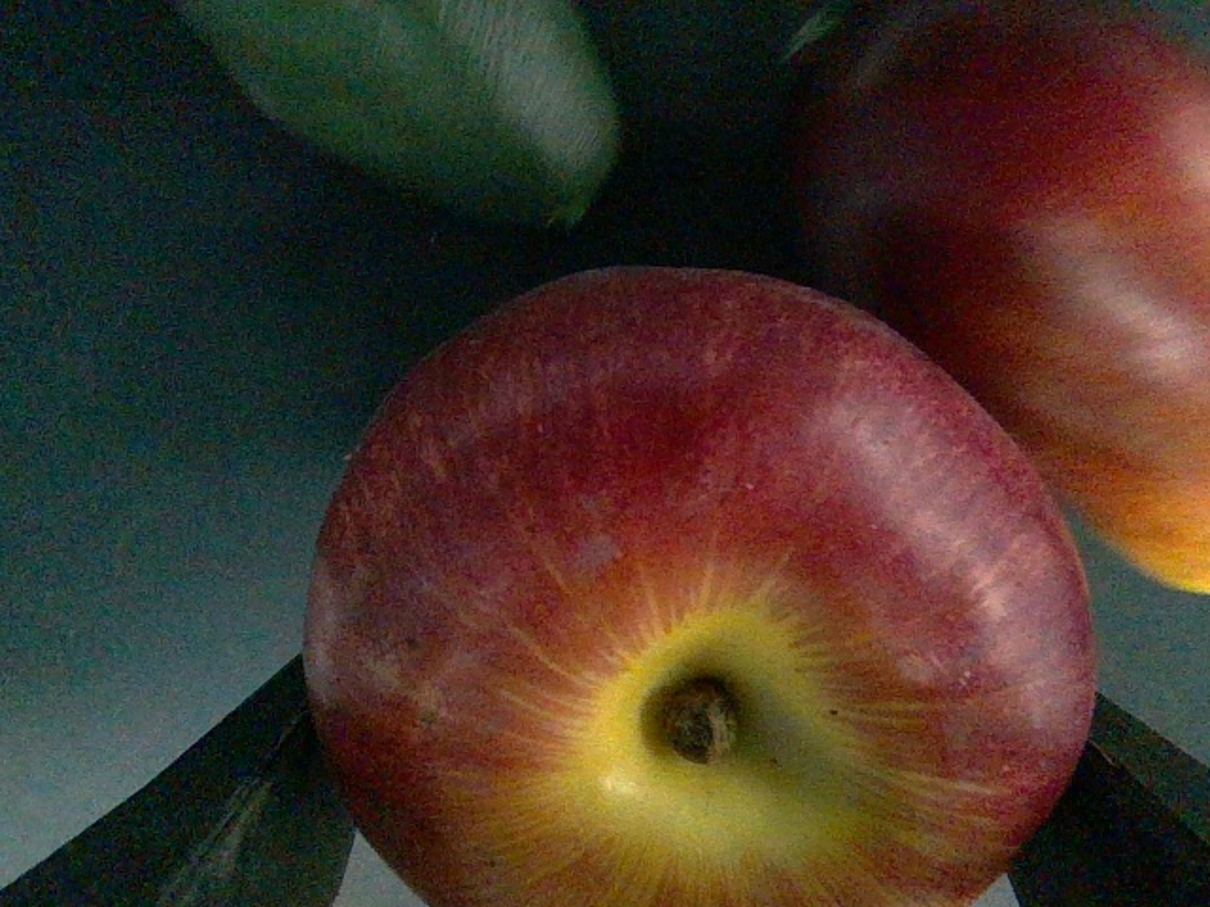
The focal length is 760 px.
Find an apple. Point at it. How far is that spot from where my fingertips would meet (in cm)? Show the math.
Where the fingertips would meet: pixel (664, 631), depth ≈ 10.0 cm
Apple: pixel (700, 609), depth ≈ 6.1 cm
Forward = object depth - fingertip depth = 6.1 - 10.0 = -3.9 cm
Right of the fingertips ≈ 0.0 cm
Down from the fingertips ≈ -1.1 cm
Straight-line distance = √(forward² + right² + down²) = √((-3.9)² + 0.0² + (-1.1)²) = 4.1 cm
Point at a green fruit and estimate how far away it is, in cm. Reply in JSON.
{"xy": [477, 102], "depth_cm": 11.4}
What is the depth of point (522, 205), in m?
0.126
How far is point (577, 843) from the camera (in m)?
0.065
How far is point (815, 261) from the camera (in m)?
0.135
